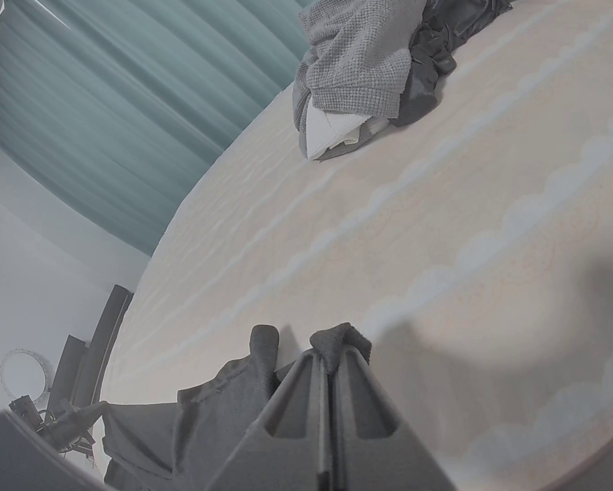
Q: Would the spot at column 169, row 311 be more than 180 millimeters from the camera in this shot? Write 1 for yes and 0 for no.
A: 1
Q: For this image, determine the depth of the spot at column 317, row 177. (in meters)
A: 0.252 meters.
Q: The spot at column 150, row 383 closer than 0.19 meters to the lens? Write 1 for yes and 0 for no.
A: 0
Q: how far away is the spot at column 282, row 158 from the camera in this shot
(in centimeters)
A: 37.6 centimeters.
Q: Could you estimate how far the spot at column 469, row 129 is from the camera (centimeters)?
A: 12.9 centimeters.
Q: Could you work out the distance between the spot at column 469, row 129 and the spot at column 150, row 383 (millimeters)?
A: 545 millimeters.
